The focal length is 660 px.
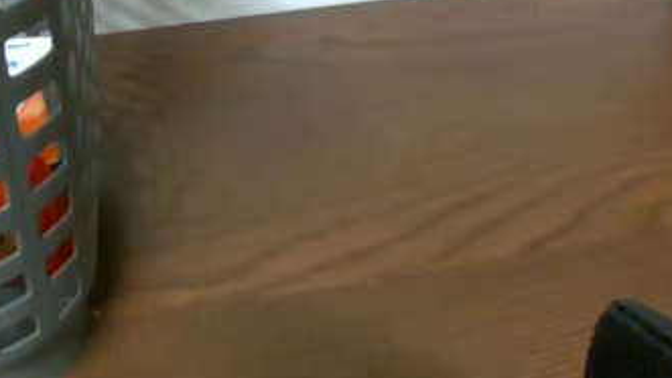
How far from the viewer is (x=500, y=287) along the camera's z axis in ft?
1.146

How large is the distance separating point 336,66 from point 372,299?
0.249 m

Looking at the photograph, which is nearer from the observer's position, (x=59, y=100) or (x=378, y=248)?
(x=59, y=100)

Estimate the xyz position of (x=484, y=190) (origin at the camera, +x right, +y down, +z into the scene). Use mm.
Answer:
(85, -1, 410)

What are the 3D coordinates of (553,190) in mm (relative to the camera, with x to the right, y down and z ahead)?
(125, -1, 412)

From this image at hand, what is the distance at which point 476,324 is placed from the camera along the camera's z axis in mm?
330

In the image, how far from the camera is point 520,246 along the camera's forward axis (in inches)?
14.68

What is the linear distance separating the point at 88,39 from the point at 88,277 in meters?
0.108

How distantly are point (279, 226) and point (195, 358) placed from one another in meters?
0.098

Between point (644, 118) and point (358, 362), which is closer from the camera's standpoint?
point (358, 362)

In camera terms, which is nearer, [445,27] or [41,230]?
[41,230]

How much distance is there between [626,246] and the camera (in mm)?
376

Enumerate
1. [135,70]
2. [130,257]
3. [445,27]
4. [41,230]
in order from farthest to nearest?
1. [445,27]
2. [135,70]
3. [130,257]
4. [41,230]

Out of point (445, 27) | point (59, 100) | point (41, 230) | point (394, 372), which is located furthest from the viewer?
point (445, 27)

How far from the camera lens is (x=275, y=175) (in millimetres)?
416

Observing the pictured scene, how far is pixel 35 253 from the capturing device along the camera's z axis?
0.230 m

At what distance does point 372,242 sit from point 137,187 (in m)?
0.150

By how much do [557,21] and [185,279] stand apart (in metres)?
0.421

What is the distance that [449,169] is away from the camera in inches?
16.78

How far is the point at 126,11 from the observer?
580 millimetres

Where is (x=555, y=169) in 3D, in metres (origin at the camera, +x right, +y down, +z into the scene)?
(0.131, -0.013, 0.429)

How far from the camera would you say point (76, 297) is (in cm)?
27.0

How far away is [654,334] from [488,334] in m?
0.243
